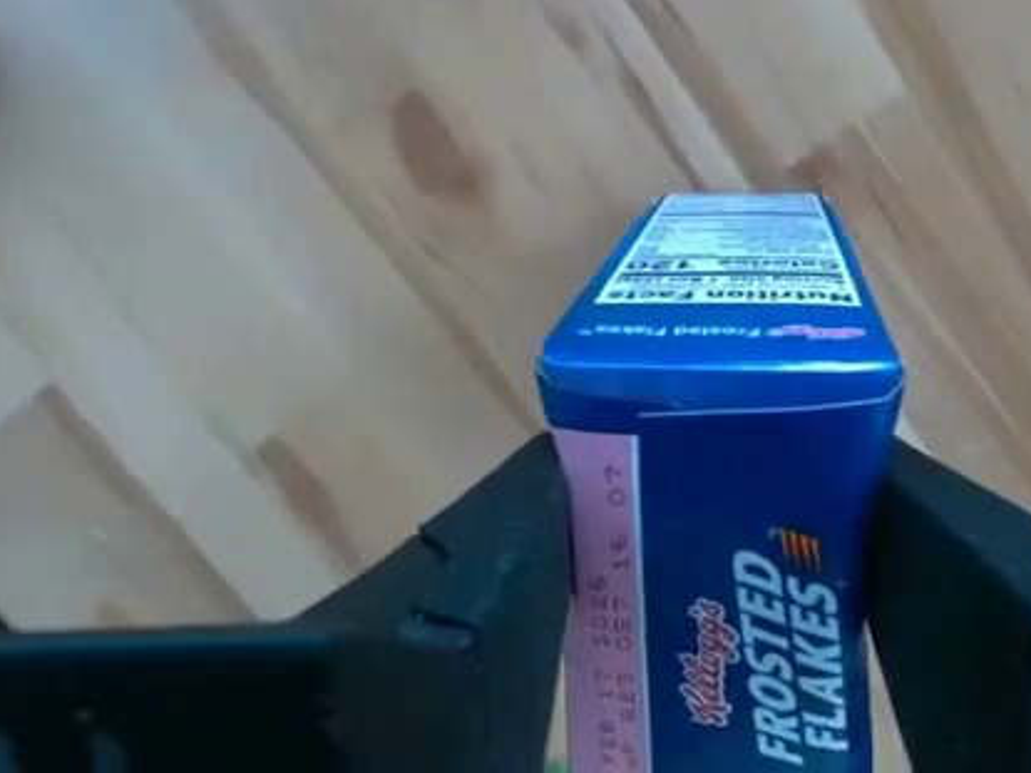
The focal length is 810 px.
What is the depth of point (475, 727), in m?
0.063
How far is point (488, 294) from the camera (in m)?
0.225
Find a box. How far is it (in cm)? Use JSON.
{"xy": [719, 374], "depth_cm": 8.4}
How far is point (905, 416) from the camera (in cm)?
21.5
